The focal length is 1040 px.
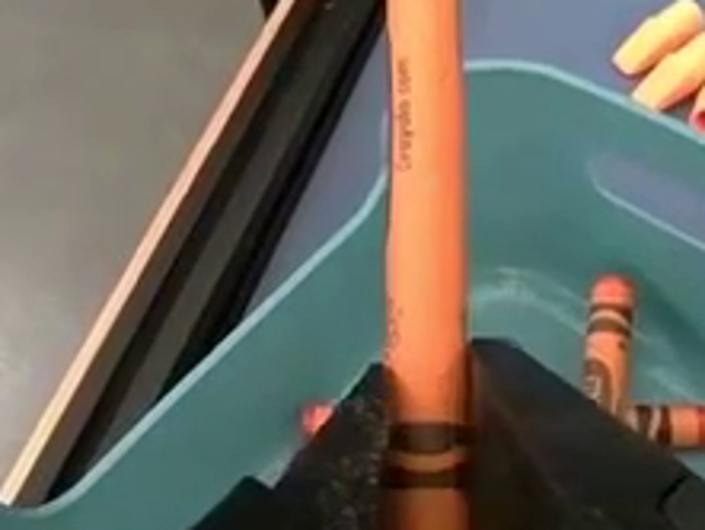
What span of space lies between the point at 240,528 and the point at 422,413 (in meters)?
0.033

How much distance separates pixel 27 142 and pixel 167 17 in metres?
0.299

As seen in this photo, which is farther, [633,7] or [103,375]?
[633,7]

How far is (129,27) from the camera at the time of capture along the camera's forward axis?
1.603m

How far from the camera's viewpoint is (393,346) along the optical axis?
4.02 inches

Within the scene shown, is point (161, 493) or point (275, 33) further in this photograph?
point (275, 33)

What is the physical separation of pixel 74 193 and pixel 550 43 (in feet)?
3.994

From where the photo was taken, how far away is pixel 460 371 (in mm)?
101

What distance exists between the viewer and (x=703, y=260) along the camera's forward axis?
0.666ft

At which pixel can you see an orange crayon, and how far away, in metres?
[419,177], 0.104 metres

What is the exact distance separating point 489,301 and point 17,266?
1226mm

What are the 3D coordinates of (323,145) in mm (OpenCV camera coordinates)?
(-8, -33, 279)

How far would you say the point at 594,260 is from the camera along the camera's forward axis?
0.736 ft

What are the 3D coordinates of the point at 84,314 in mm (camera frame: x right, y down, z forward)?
(-343, 62, 1306)

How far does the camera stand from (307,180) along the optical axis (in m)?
0.274

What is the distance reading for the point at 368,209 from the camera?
0.215 metres

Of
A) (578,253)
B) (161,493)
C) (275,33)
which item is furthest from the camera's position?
(275,33)

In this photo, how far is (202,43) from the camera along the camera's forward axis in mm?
1555
